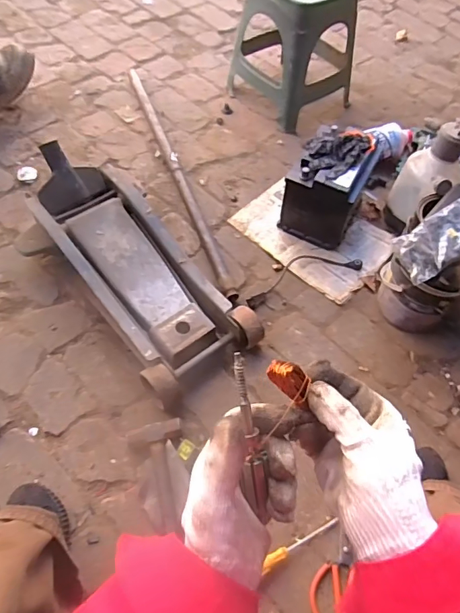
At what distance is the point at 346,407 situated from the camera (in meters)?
0.340

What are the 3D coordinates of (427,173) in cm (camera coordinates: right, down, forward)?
(45.5, -30.4, 106.2)

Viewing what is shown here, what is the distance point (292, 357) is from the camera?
3.320ft

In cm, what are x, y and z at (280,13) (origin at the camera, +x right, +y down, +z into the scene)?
(12.8, -72.9, 119.7)

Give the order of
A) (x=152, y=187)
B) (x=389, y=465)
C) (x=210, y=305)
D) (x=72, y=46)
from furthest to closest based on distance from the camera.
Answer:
(x=72, y=46) → (x=152, y=187) → (x=210, y=305) → (x=389, y=465)

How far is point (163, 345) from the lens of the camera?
0.904m

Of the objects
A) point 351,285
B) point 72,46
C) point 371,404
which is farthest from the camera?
point 72,46

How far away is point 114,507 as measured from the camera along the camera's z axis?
0.795m

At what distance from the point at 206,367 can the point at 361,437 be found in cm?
61.1

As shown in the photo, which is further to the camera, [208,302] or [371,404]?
[208,302]

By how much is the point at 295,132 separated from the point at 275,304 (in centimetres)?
59.1

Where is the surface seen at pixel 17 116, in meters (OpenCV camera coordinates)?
(-0.598, -0.532, 1.360)

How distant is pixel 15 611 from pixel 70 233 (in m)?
0.713

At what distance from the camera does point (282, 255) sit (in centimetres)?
113.5

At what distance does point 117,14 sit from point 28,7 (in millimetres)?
302

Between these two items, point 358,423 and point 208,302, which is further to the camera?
point 208,302

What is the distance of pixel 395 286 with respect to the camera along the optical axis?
977mm

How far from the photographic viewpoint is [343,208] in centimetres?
104.7

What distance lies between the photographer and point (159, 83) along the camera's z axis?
1481 mm

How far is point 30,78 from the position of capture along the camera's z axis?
1366 millimetres

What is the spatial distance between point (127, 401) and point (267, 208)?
61.6 centimetres

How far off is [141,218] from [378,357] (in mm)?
604

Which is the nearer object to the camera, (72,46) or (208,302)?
(208,302)
